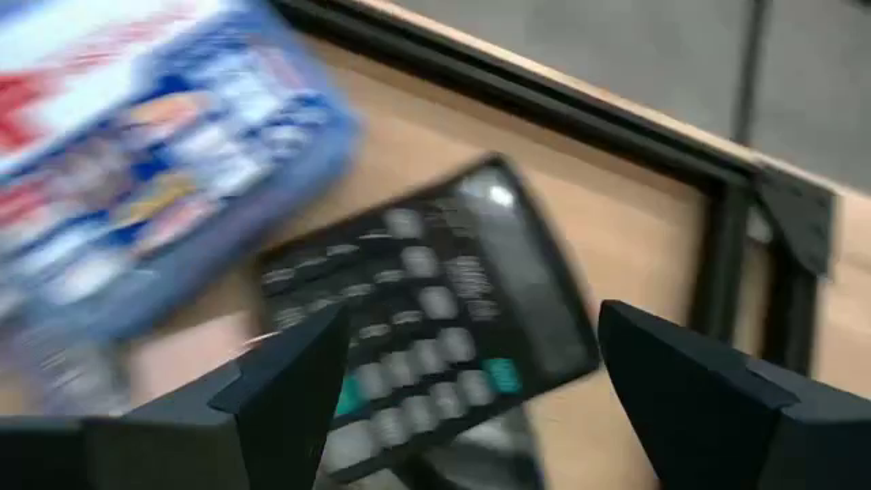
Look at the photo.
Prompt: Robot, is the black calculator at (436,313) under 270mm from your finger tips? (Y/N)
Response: Y

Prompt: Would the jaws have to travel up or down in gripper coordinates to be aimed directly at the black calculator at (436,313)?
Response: down

